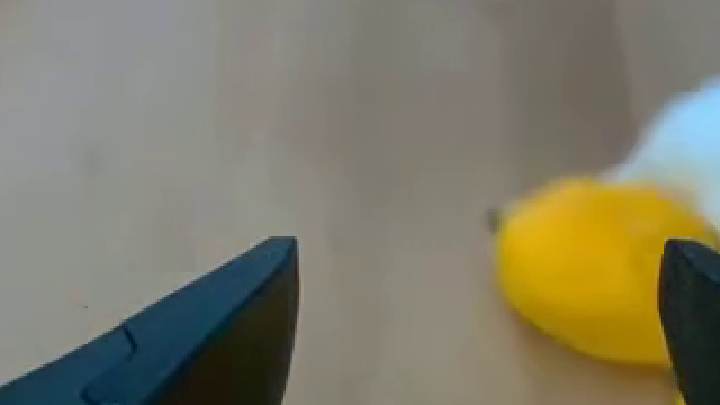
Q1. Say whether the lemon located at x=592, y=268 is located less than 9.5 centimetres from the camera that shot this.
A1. No

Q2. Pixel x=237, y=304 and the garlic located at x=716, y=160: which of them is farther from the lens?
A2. It's the garlic located at x=716, y=160.

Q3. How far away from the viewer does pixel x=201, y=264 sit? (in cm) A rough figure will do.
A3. That's 24 centimetres.

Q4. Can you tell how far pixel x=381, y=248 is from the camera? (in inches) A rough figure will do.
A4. It's 9 inches away.

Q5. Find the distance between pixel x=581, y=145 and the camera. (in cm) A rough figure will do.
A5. Somewhere near 26 centimetres.

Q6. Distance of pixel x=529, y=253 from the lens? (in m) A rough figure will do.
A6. The depth is 0.20 metres.

